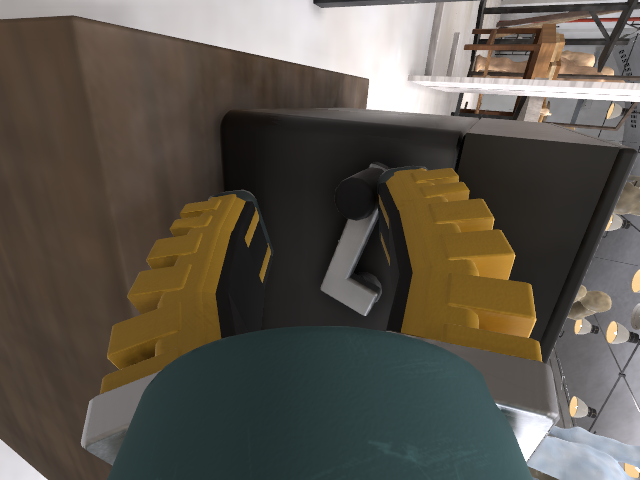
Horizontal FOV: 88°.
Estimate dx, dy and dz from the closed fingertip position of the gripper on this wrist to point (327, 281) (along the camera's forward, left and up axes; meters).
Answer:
(0.048, -0.003, -0.023)

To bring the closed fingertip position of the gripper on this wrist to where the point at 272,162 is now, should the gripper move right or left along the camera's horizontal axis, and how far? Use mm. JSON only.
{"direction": "left", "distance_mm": 25}

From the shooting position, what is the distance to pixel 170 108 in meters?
0.153

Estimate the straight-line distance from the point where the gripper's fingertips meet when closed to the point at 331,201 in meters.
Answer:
0.049

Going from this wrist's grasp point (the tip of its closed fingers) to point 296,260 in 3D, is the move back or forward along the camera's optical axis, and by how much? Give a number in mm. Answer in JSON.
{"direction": "forward", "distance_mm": 69}

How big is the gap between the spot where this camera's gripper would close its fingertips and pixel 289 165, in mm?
63

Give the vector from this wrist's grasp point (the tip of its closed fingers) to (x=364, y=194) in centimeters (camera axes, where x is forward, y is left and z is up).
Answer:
(-0.4, -1.5, 1.3)

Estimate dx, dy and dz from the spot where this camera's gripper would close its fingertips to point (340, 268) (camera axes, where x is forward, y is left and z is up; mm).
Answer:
(42, -10, -16)

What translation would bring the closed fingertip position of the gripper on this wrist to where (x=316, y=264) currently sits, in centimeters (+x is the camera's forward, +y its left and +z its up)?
(6.3, 0.2, -1.6)

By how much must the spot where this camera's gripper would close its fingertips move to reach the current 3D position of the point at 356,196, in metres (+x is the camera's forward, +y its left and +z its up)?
(-0.003, -0.012, 0.013)

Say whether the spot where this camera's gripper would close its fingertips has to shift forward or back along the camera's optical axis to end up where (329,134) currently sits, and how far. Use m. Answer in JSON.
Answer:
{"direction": "forward", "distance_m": 0.036}

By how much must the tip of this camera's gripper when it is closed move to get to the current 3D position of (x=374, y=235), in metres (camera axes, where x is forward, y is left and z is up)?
(0.042, -0.026, 0.000)

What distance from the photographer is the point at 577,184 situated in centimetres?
11.9

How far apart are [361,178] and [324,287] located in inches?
2.81

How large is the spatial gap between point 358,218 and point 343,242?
37 mm

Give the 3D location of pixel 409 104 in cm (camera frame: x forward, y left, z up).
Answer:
(213.7, -57.8, 87.6)

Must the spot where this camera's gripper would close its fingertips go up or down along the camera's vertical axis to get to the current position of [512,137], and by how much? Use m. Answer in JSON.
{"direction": "up", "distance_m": 0.035}

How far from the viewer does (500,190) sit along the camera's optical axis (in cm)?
13.0

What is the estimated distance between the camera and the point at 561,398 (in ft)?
33.179
